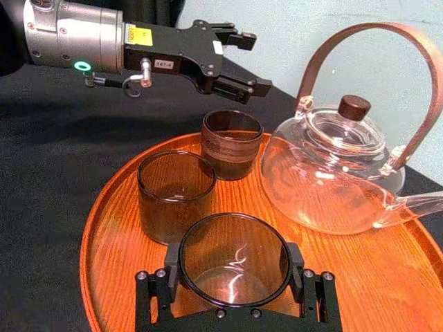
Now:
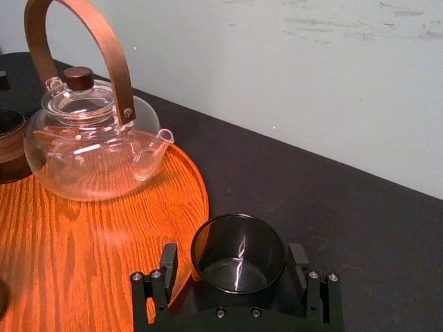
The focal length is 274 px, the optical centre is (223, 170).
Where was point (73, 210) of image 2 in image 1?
[294, 232]
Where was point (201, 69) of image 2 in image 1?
[416, 113]
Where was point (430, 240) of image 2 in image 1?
out of view
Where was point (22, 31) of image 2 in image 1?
hidden
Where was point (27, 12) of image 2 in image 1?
[337, 36]
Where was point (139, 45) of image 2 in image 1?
[342, 70]
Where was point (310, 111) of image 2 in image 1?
out of view
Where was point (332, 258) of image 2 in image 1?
out of view
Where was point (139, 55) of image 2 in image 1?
[336, 79]
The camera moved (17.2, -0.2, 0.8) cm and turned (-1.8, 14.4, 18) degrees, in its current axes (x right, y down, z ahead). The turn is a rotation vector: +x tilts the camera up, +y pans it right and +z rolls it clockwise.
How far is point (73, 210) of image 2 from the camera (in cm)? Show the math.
In image 1: (294, 232)
Lens distortion: small
Corrected for the turn = (294, 232) rotated by (1.8, -14.4, -18) degrees = (238, 208)
Disparity in x = 238 − 73 = 165 px
Pixels from centre = 238 − 223 = 15 px
Depth = (focal length × move right − pixels from centre × move ahead) ÷ disparity = (274 × 17.2 − 15 × 0.8) ÷ 165 = (4712.8 − 12) ÷ 165 = 4700.8 ÷ 165 = 28.5 cm
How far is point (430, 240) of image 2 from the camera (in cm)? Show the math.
In image 1: out of view, so can't triangulate
Estimated depth ≈ 27.0 cm
